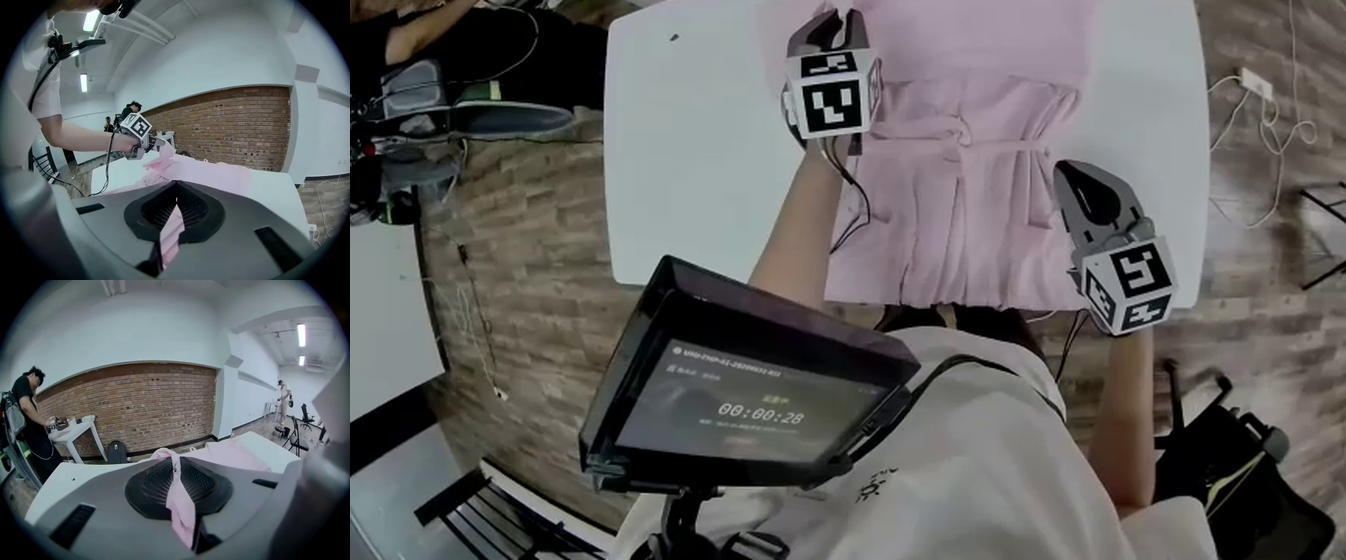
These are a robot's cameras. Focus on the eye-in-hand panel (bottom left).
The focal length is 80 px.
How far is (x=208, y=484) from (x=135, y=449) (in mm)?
1481

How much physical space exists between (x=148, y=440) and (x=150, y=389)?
2.669ft

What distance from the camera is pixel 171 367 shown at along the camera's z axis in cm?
108.9

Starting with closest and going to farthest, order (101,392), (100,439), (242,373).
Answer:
(101,392), (100,439), (242,373)

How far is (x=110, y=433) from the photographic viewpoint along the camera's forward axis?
106.1 cm

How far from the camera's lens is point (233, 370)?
121.6 cm

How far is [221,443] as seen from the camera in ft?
1.192

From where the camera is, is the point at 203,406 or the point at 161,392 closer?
the point at 161,392

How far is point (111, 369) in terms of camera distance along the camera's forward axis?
83.9cm

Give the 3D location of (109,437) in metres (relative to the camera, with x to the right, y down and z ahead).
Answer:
(-1.022, 0.310, 1.071)

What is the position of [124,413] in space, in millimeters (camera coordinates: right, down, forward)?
(-721, -67, 1063)

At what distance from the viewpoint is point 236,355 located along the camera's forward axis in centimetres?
96.6

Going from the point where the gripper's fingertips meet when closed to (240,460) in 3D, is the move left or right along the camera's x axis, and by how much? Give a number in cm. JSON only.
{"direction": "right", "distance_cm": 25.2}

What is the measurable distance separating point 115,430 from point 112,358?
98.5 centimetres

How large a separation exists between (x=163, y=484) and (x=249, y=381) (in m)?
2.840

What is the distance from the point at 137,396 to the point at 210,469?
118.9 cm

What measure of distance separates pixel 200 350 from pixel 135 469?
1.487 metres

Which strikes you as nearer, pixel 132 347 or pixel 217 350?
pixel 132 347

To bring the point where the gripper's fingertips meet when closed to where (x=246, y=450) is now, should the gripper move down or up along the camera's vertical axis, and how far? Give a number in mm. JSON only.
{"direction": "down", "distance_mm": 101}

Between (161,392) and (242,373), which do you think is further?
(242,373)

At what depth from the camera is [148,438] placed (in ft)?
4.232

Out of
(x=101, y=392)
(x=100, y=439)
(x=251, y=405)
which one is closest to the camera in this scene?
(x=101, y=392)

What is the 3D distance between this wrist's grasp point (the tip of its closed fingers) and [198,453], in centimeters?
25.2

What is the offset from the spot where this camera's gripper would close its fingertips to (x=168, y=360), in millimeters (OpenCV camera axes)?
(-93, -797, 824)

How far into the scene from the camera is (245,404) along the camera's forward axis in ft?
6.276

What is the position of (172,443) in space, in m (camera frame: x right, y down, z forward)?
(-0.061, 0.463, 1.468)

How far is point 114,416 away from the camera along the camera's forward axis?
102.5 centimetres
